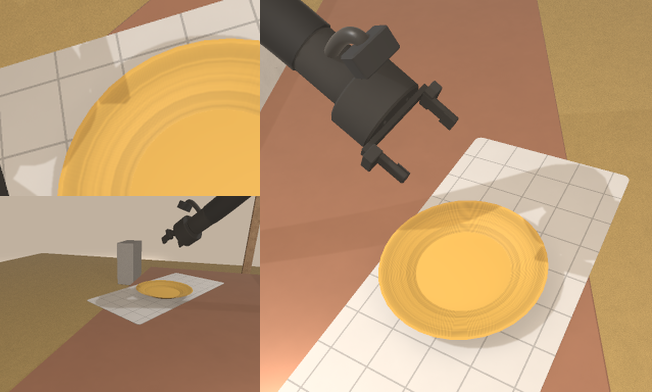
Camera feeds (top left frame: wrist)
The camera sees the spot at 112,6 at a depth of 1296 mm.
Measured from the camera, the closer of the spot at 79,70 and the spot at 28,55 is the spot at 79,70.
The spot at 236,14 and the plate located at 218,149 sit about 104 mm from each other.
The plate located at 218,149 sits 289 mm from the camera.
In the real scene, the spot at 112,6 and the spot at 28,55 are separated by 285 mm, point to point.
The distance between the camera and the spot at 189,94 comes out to 303 mm.
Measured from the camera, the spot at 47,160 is 325 mm away.
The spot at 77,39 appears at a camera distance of 1288 mm.
